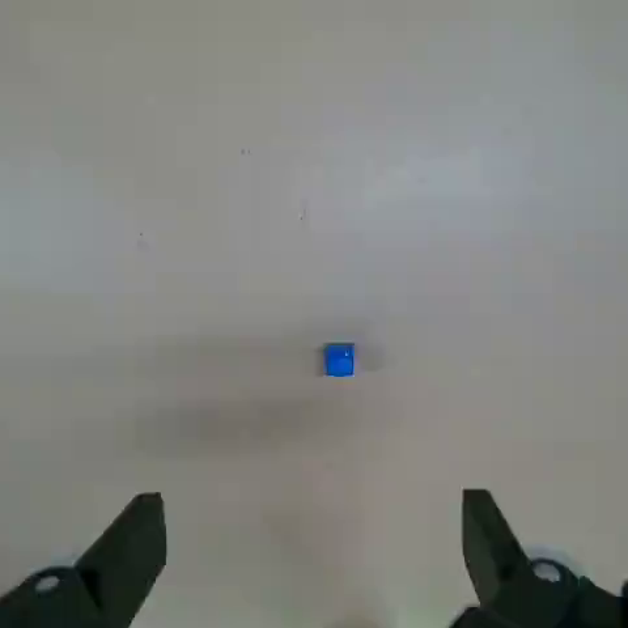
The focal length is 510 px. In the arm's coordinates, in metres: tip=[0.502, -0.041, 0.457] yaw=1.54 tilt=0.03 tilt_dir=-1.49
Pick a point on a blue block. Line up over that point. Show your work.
Blue block: pixel (339, 353)
Spot straight below the gripper: (349, 317)
Error right in the picture ~ -0.012 m
Error up in the picture ~ -0.039 m
Picture right, in the arm's axes = (cos(yaw), sin(yaw)) = (cos(1.54), sin(1.54)) = (0.031, 1.000)
Picture up, in the arm's axes = (-sin(yaw), cos(yaw)) = (-1.000, 0.031)
Move = error right * picture right + error up * picture up = -0.012 * (0.031, 1.000) + (-0.039) * (-1.000, 0.031) = (0.039, -0.013) m
Target = tip + move = (0.502, -0.041) + (0.039, -0.013) = (0.541, -0.054) m
Length of the move = sqrt(0.039**2 + (-0.013)**2) = 0.041 m
Already lined up (within 0.02 m)? 0.041 >= 0.02, so no
